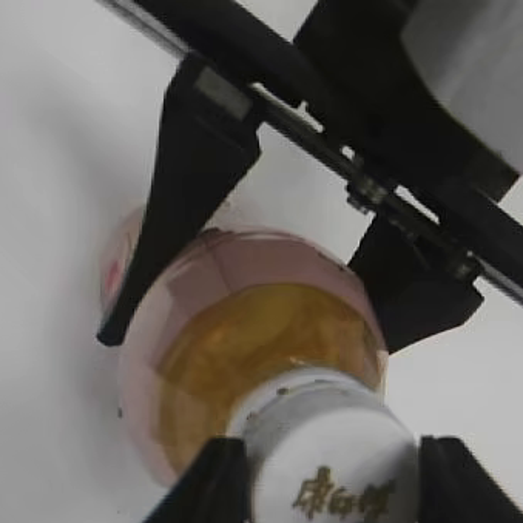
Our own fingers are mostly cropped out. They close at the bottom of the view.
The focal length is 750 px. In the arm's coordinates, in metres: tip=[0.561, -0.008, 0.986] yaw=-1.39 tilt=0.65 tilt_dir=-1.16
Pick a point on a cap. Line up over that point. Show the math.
Cap: at (332, 497)
Where the gripper would land: (335, 501)
Offset right in the image ≈ -0.004 m
Offset up in the image ≈ 0.005 m
Image right, in the arm's axes = (cos(yaw), sin(yaw)) = (cos(-1.39), sin(-1.39)) = (0.180, -0.984)
Image up, in the arm's axes = (-sin(yaw), cos(yaw)) = (0.984, 0.180)
Move = offset right × image right + offset up × image up = -0.004 × (0.180, -0.984) + 0.005 × (0.984, 0.180) = (0.004, 0.005) m
Target = tip + move = (0.561, -0.008) + (0.004, 0.005) = (0.565, -0.003) m
Distance to move = √(0.004² + 0.005²) = 0.006 m
Lined up before the move (within 0.02 m)? 0.006 < 0.02, so yes
